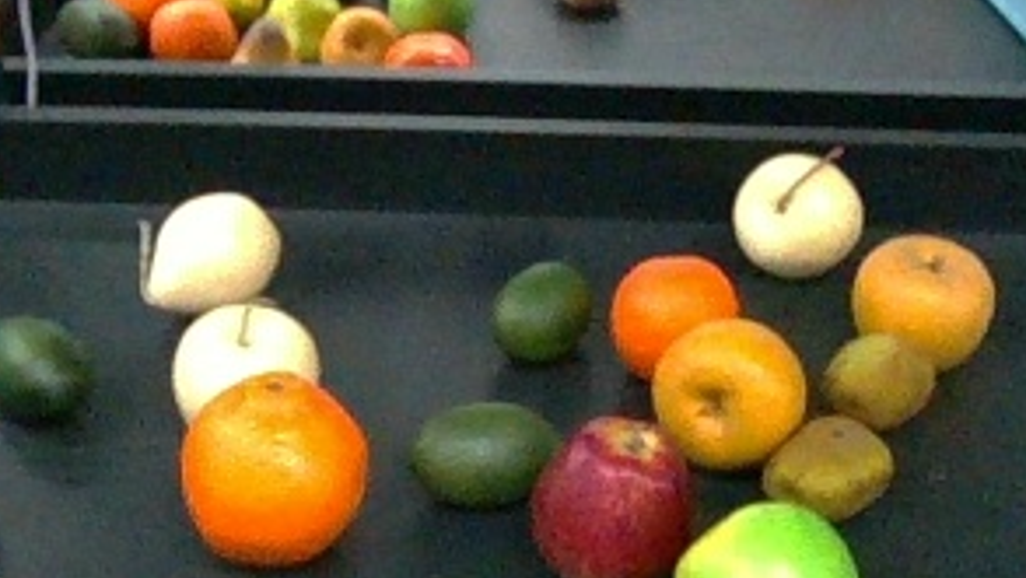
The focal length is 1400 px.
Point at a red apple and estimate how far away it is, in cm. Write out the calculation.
Position in the image: (611, 499)
Edges: (534, 507), (695, 507)
Apparent size = 695 − 534 = 161 px
Real size ≈ 7.9 cm
Depth = focal length × real size / apparent size = 1400 × 7.9 / 161 = 68.7 cm
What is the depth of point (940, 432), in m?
0.828
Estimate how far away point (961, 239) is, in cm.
104.7
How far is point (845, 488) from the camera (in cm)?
73.9
